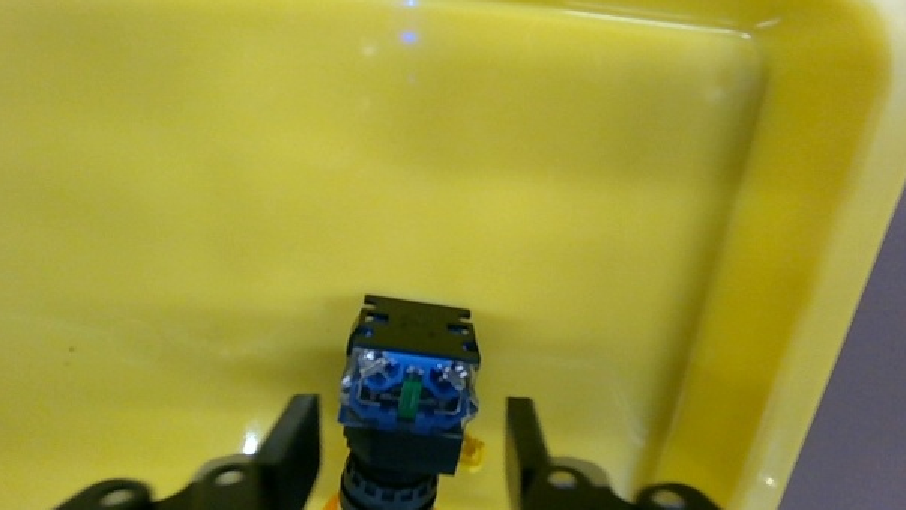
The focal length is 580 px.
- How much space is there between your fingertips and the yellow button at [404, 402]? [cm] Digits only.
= 1.6
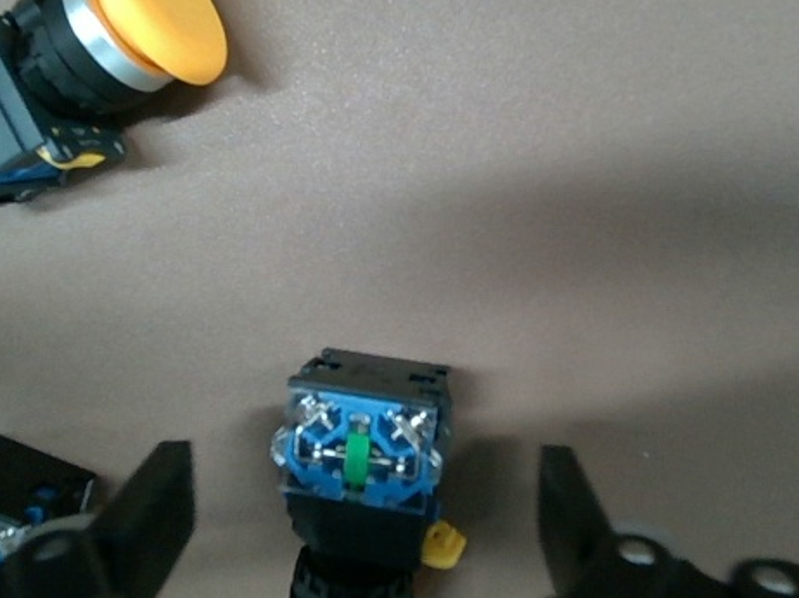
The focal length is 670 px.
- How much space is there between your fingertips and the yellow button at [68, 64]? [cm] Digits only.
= 11.5
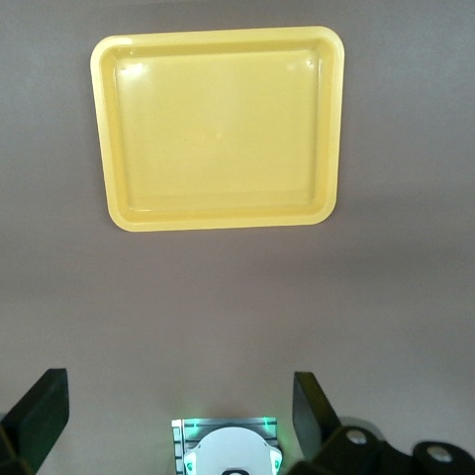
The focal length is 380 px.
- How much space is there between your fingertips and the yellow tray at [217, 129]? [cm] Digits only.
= 44.7
